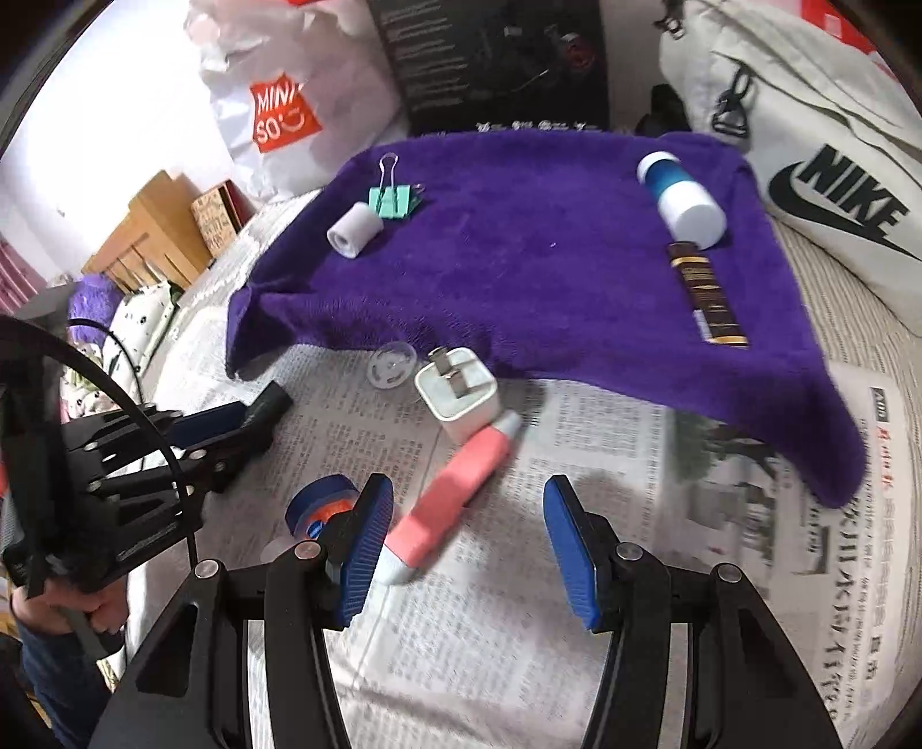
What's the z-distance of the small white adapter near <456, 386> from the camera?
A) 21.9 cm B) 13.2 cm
B

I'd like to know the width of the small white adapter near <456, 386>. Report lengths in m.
0.027 m

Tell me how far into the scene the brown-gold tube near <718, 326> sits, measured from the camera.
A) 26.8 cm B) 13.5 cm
B

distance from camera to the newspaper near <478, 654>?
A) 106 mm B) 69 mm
A

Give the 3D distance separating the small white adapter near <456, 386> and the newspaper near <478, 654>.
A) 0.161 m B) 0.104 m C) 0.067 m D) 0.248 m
B

